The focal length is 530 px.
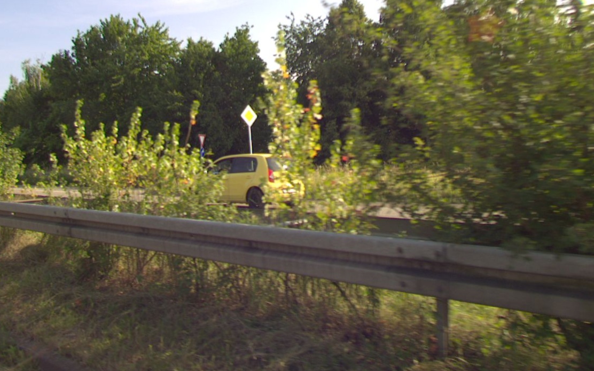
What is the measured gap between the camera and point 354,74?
3803cm

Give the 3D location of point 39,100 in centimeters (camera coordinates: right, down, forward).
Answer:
(-2271, -736, 4566)

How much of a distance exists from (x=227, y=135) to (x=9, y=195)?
100.0ft

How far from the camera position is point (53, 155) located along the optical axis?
5140 mm

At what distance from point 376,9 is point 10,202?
245 inches

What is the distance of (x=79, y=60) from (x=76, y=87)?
2239 mm

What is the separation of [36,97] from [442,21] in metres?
48.6

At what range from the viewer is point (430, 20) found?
11.0 ft

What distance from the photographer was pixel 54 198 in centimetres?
710

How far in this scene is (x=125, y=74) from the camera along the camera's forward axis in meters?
40.4

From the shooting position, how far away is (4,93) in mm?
50689

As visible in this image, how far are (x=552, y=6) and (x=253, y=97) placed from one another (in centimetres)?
3786

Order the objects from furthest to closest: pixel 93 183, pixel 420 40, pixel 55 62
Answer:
pixel 55 62 → pixel 93 183 → pixel 420 40

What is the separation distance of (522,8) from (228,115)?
124 ft

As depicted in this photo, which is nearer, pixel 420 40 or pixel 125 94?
pixel 420 40

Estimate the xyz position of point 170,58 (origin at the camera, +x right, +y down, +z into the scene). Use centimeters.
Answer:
(-993, -968, 4079)

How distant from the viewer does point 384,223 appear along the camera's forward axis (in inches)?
140

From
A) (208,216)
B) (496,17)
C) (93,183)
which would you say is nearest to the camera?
(496,17)

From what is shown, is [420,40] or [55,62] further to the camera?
[55,62]

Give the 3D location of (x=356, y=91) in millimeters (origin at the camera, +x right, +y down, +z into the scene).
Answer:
(3969, -6281, 36277)

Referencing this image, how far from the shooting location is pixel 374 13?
273cm

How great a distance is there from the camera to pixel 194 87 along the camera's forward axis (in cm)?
3623

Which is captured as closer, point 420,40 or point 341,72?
point 420,40
